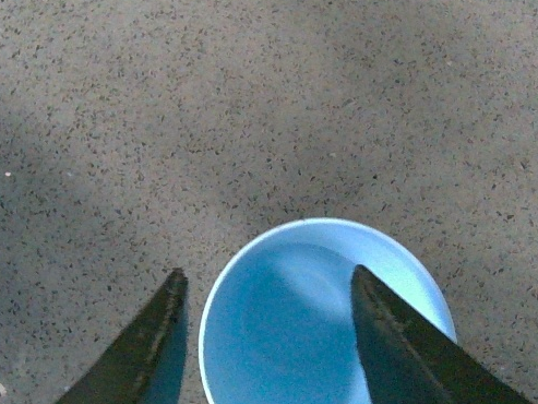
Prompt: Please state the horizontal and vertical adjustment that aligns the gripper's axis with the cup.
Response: 0.6 inches to the right / 4.3 inches down

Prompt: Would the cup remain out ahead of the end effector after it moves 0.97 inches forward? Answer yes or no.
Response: yes

